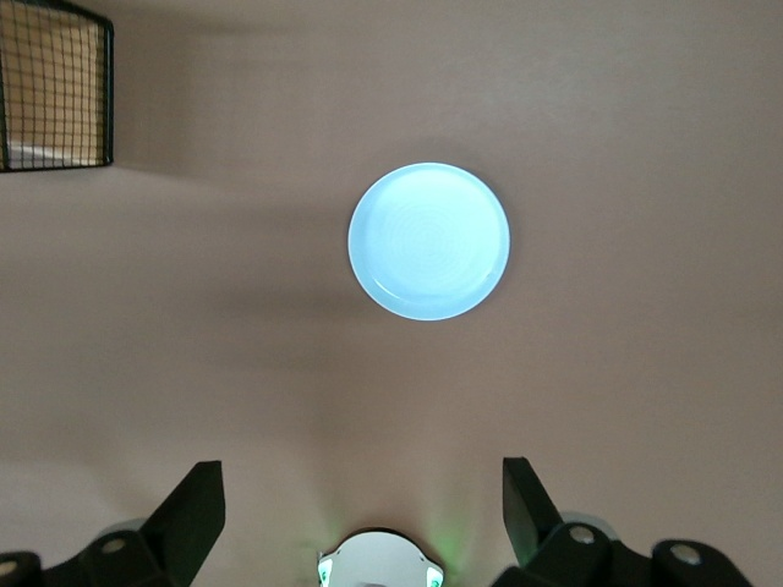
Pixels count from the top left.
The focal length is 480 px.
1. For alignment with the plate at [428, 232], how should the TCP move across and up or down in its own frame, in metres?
right by 0.055 and up by 0.087
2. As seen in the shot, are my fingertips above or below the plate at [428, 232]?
below
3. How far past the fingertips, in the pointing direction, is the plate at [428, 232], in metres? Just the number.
0.405
